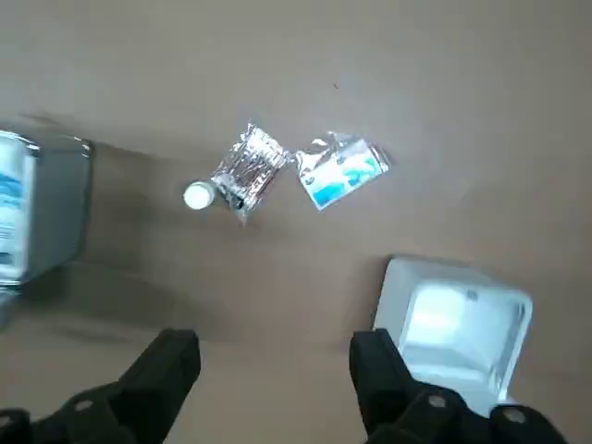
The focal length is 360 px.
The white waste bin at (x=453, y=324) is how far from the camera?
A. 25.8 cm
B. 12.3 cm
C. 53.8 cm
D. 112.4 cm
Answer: C. 53.8 cm
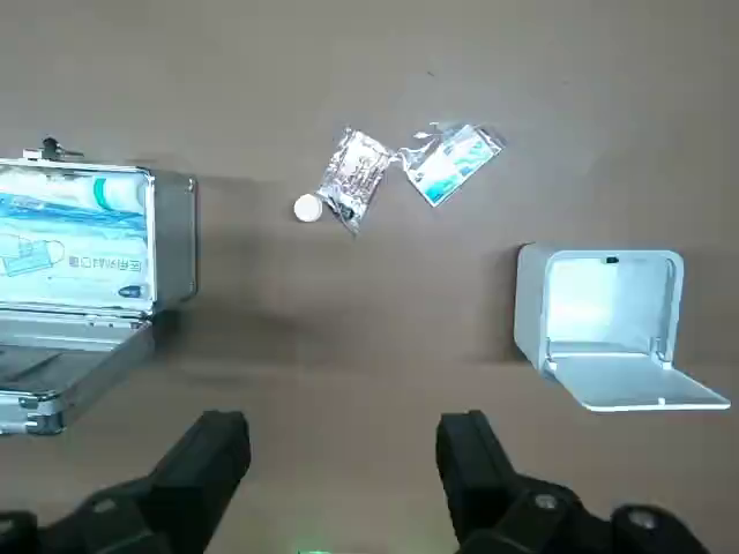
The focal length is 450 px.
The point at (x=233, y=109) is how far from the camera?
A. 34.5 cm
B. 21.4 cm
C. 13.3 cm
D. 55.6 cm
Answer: D. 55.6 cm
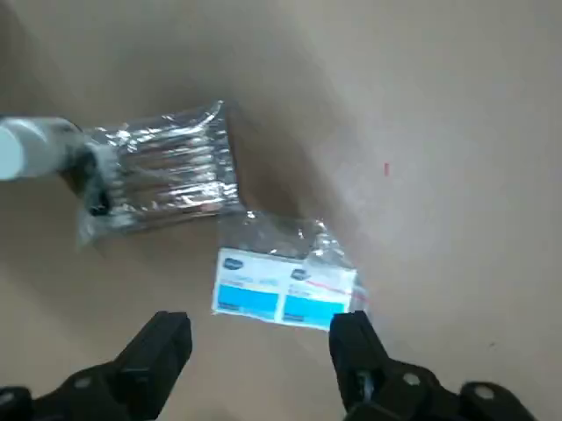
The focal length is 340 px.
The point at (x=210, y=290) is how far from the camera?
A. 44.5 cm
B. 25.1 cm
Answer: B. 25.1 cm
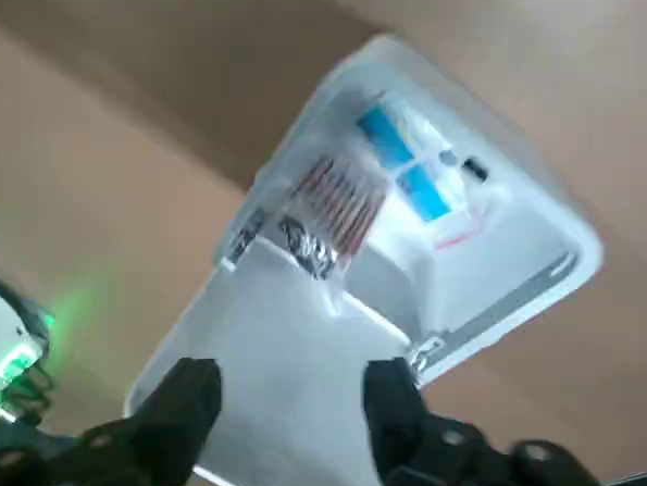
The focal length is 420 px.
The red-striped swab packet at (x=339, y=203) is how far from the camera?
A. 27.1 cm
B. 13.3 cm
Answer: A. 27.1 cm
